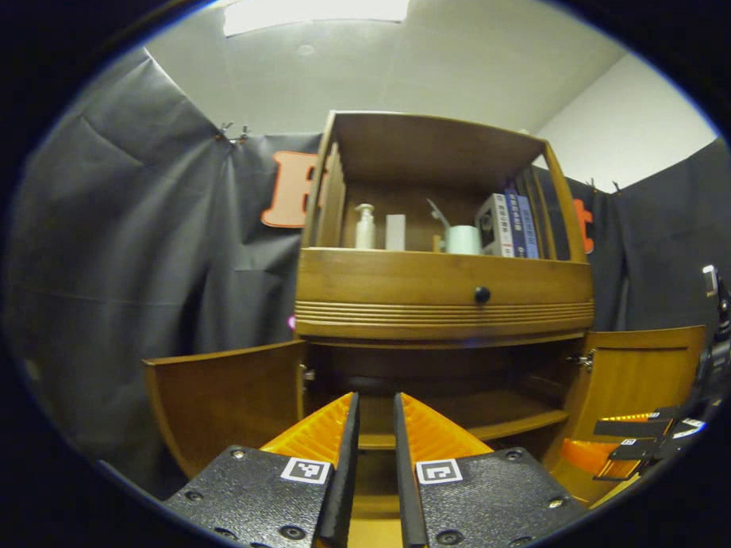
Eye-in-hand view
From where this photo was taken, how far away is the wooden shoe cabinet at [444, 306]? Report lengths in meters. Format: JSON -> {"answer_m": 0.329}
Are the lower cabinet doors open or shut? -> Both lower doors are open.
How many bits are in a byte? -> Eight
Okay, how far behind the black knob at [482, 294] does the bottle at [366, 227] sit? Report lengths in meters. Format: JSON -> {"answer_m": 0.306}
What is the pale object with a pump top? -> A pump bottle
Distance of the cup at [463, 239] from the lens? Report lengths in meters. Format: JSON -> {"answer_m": 0.530}
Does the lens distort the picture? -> Yes, it has a wide fisheye look with dark, rounded edges.
